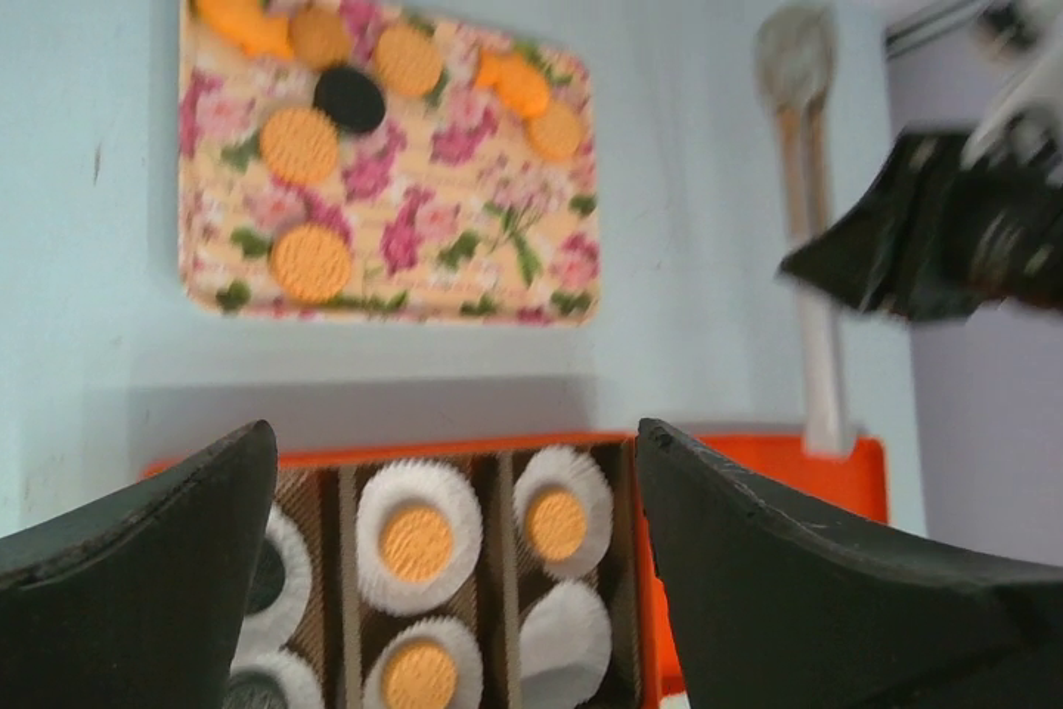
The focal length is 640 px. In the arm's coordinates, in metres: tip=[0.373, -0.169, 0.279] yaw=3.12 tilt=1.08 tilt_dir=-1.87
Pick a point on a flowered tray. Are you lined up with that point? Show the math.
Flowered tray: pixel (464, 217)
Going straight down, the gripper lands at: (259, 434)
Offset right in the image ≈ 0.135 m
Offset up in the image ≈ 0.153 m
Image right, in the arm's axes = (cos(yaw), sin(yaw)) = (cos(3.12), sin(3.12)) = (-1.000, 0.022)
Image up, in the arm's axes = (-sin(yaw), cos(yaw)) = (-0.022, -1.000)
Move = offset right × image right + offset up × image up = 0.135 × (-1.000, 0.022) + 0.153 × (-0.022, -1.000) = (-0.138, -0.150) m
Target = tip + move = (0.373, -0.169) + (-0.138, -0.150) = (0.235, -0.319) m
Length of the move = √((-0.138)² + (-0.150)²) = 0.204 m
Lined up (within 0.02 m)? 0.204 ≥ 0.02, so no
